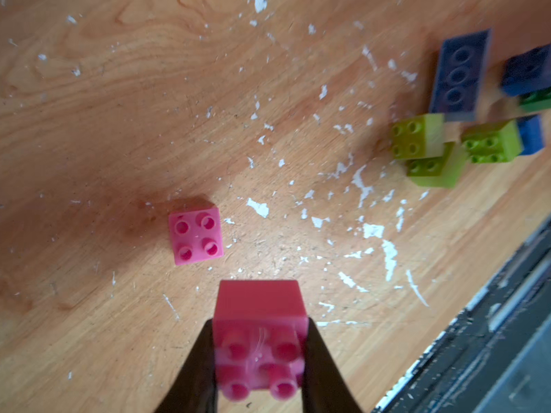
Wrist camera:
nearer the camera, the pink brick located at (196, 240) or the small blue brick located at (463, 57): The pink brick.
gripper opening for the pink brick located at (196, 240): 0.032 m.
